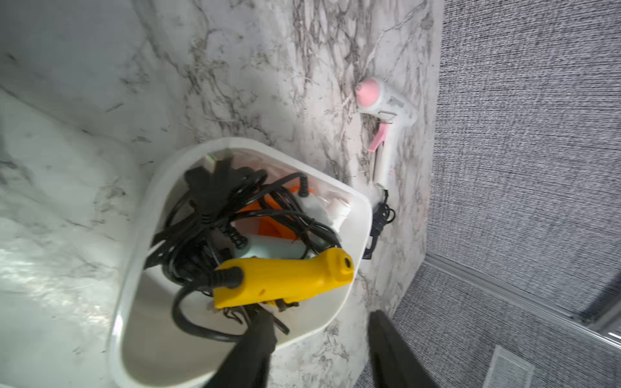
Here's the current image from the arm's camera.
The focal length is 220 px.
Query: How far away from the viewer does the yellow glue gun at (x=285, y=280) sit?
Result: 5.6 inches
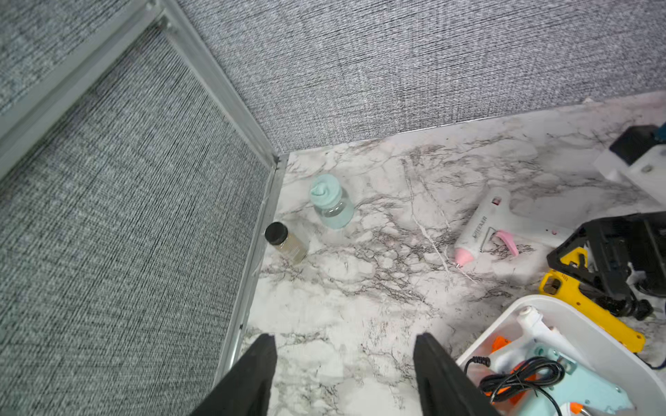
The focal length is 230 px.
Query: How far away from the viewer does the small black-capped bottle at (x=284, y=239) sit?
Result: 17.4 inches
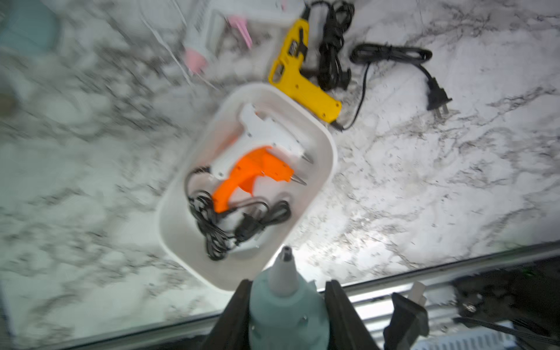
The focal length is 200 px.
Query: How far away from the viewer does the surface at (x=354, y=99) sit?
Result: 11.5 inches
